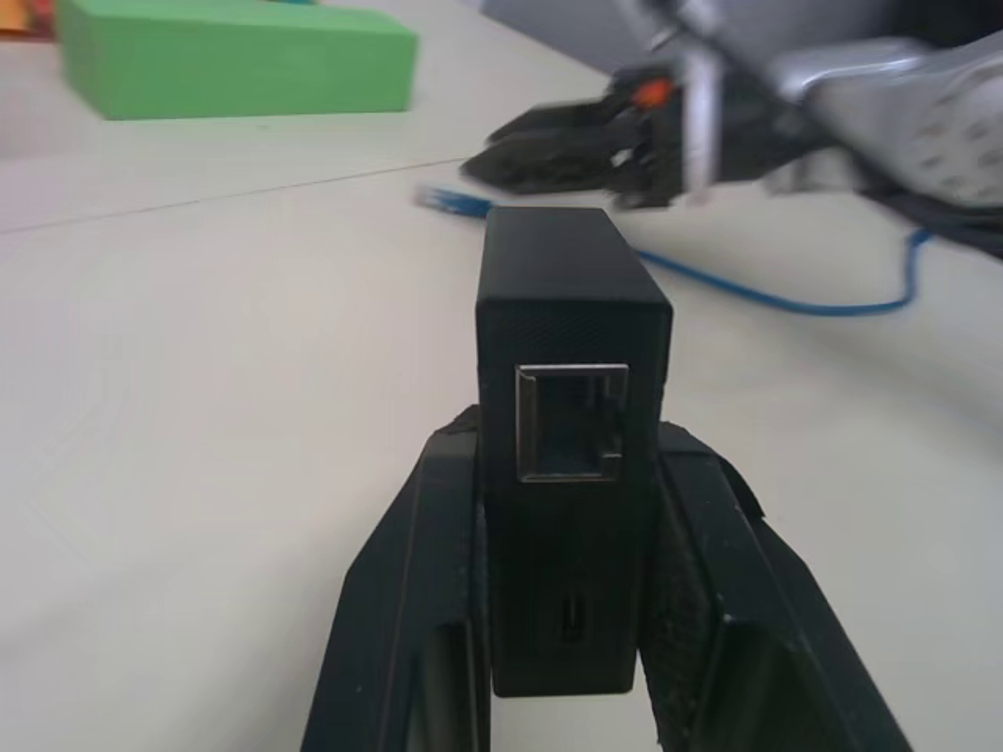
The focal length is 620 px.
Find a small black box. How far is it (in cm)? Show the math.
Pixel: (574, 392)
Edges: (480, 451), (657, 451)
Apparent span = 657 - 480 = 177 px
Real span ≈ 2.0 cm
Distance = focal length * real span / apparent span = 620 * 2.0 / 177 = 7.0 cm
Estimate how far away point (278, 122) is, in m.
0.36
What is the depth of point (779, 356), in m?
0.31
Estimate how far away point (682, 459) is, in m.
0.08
